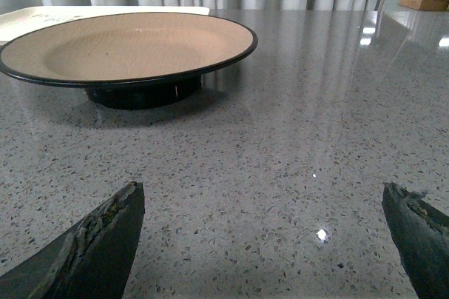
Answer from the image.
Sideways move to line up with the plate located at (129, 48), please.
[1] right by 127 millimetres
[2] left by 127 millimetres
[2]
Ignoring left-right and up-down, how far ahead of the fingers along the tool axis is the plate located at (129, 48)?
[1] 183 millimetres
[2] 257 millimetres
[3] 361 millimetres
[2]
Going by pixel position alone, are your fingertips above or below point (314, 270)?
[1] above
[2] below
[1]
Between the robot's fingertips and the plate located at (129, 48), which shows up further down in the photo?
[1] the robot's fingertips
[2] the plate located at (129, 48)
[1]
